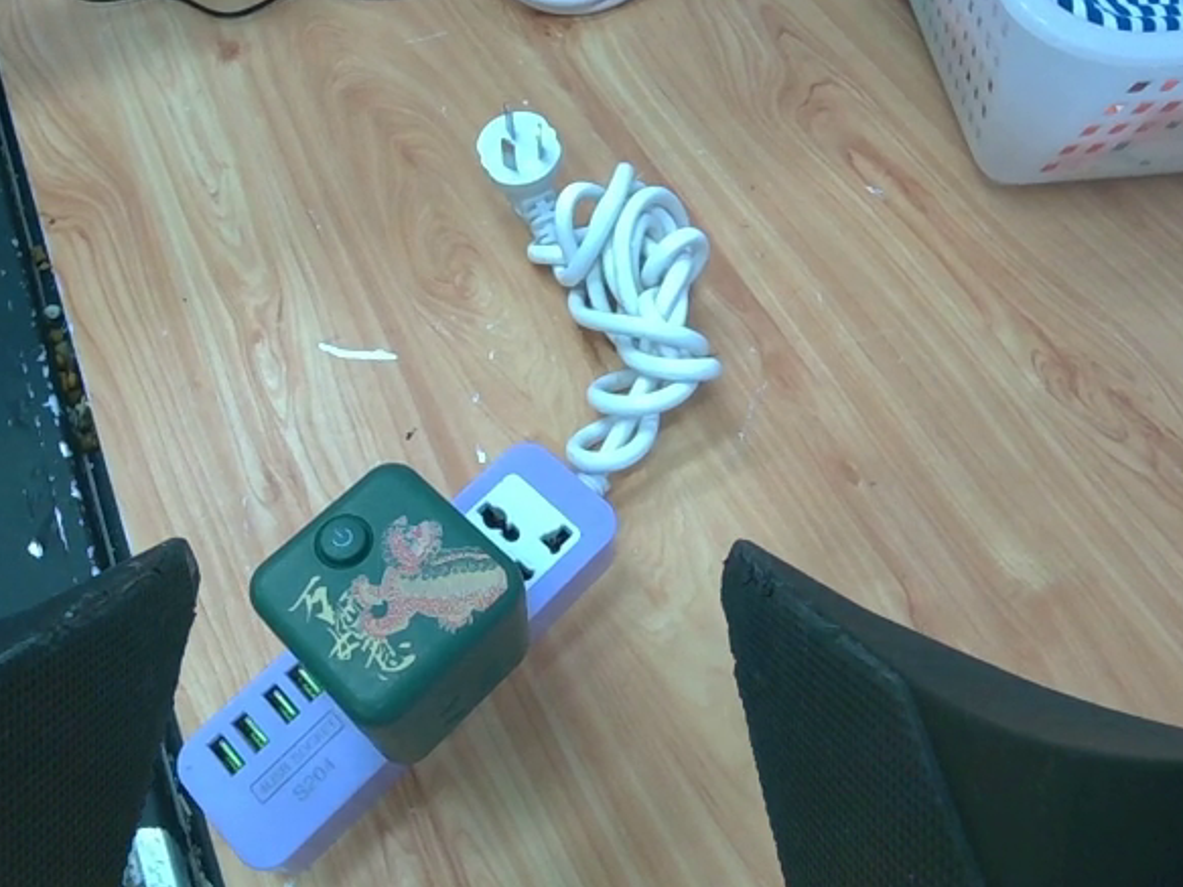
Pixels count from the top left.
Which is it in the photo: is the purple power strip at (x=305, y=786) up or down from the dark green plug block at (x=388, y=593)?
Down
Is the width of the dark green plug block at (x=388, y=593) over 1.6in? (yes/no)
Yes
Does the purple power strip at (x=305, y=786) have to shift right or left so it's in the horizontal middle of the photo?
Right
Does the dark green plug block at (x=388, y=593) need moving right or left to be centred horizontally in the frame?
Right
